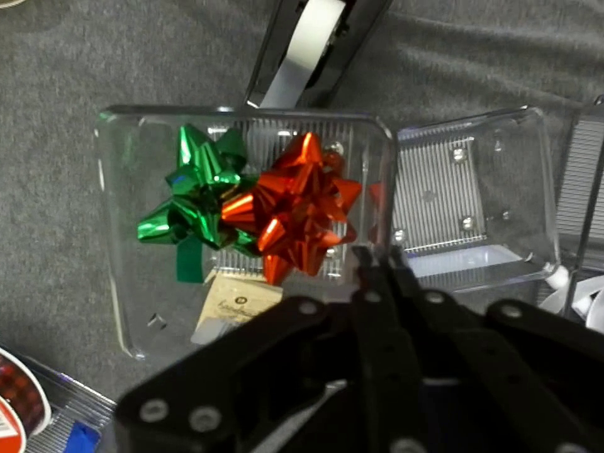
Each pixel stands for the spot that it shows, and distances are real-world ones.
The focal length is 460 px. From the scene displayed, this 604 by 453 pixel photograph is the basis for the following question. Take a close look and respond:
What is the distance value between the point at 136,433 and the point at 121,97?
308mm

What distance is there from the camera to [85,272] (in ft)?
1.17

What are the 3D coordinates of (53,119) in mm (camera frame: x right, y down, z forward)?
(-184, -79, 341)

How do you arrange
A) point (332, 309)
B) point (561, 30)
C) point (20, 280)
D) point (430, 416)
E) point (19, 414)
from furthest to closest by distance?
point (20, 280), point (561, 30), point (19, 414), point (332, 309), point (430, 416)

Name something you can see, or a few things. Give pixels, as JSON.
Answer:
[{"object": "clear box", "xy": [240, 301]}]

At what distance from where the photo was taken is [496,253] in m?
0.34

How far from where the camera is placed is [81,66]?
0.34 m

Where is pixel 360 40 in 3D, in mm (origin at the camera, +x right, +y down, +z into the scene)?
(35, -114, 283)

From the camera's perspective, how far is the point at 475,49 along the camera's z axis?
1.075ft

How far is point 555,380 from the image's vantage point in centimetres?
10.9

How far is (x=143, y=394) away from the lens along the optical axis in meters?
0.09

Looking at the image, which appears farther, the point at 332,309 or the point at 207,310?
the point at 207,310

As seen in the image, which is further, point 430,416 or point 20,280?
point 20,280

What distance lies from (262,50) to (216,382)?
242 mm

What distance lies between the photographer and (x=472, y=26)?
0.33 meters

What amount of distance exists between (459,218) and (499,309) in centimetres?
23.3

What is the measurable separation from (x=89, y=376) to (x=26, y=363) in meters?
0.05

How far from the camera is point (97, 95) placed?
1.108 feet
